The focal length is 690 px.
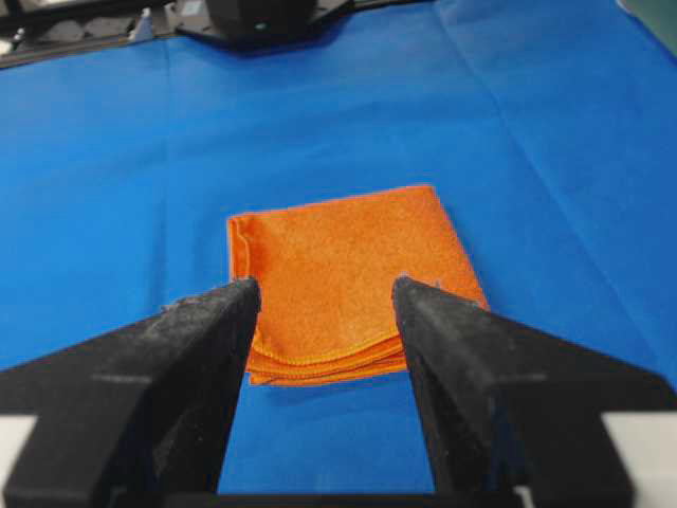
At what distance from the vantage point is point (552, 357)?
0.095 m

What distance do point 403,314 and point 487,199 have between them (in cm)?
38.9

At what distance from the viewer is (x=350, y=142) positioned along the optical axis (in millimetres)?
604

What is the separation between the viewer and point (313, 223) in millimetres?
483

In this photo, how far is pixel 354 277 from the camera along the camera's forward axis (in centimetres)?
43.6

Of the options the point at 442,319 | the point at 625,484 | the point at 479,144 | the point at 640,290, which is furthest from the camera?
the point at 479,144

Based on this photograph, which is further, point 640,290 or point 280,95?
point 280,95

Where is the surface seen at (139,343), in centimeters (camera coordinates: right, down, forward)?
(-3.0, 1.2, 10.5)

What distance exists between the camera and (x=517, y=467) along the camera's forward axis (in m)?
0.077

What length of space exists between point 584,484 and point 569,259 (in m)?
0.399

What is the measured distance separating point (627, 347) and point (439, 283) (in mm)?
112

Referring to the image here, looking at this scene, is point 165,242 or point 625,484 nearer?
point 625,484

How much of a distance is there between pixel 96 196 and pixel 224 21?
349 millimetres

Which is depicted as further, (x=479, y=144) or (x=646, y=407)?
(x=479, y=144)

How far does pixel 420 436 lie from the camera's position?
1.182 ft

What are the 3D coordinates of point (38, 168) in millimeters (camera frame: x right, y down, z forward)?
(-270, -87, 628)

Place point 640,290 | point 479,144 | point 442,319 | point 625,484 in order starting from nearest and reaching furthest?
1. point 625,484
2. point 442,319
3. point 640,290
4. point 479,144

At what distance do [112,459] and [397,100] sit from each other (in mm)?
608

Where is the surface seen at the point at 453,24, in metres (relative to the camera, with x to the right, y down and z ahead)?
(0.134, -0.268, 0.771)

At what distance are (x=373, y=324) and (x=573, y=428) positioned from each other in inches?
12.63

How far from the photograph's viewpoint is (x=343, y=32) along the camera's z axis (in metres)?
0.789

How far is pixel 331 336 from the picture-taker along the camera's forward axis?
0.400 meters

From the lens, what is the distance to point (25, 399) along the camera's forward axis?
8.3 cm
